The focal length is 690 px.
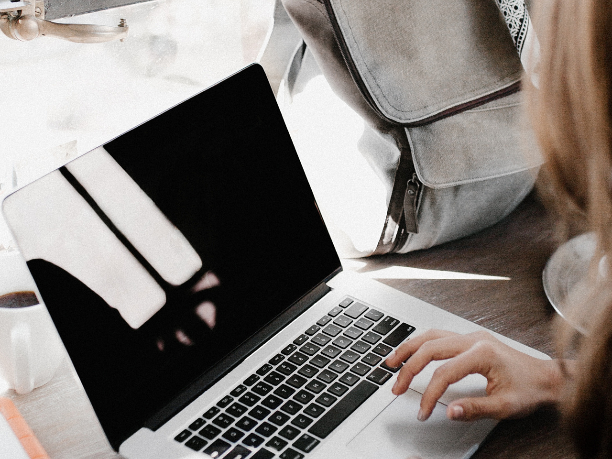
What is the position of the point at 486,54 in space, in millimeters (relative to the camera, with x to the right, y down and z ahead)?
(216, -208, 812)

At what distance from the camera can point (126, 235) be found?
1.98ft

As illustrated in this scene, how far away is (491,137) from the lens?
815 mm

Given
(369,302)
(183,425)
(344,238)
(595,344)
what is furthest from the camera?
(344,238)

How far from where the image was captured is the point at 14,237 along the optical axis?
1.75ft

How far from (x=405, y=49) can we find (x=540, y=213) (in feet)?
1.12

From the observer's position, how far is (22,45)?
0.78 m

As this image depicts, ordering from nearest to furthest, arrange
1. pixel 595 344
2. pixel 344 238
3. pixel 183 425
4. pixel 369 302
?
1. pixel 595 344
2. pixel 183 425
3. pixel 369 302
4. pixel 344 238

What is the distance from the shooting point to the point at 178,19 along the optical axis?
2.91ft

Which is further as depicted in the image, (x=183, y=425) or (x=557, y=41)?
(x=183, y=425)

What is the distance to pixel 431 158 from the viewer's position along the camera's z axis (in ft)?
2.59

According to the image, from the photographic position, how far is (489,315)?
75cm

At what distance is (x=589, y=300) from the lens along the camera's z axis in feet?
1.70

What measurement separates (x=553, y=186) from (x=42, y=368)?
0.49 meters

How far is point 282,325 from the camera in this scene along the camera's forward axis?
2.28 ft

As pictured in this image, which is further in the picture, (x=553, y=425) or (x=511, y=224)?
(x=511, y=224)

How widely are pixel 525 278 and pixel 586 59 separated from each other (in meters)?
0.44

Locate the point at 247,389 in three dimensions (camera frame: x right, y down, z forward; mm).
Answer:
(-52, 144, 618)

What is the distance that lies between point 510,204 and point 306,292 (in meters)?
0.35

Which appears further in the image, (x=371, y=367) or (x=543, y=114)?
(x=371, y=367)

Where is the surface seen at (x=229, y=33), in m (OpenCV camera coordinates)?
(-0.10, -0.27, 0.95)

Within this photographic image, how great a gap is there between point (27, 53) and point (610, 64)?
0.64 meters

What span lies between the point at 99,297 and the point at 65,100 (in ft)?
1.23
